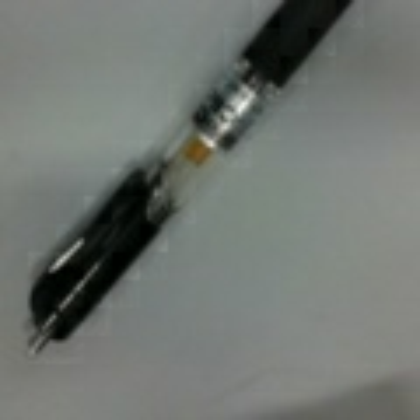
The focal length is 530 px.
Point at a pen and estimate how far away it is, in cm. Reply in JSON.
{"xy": [78, 274], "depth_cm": 13.6}
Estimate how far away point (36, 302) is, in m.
0.140
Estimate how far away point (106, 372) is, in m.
0.158
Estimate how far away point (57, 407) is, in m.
0.162
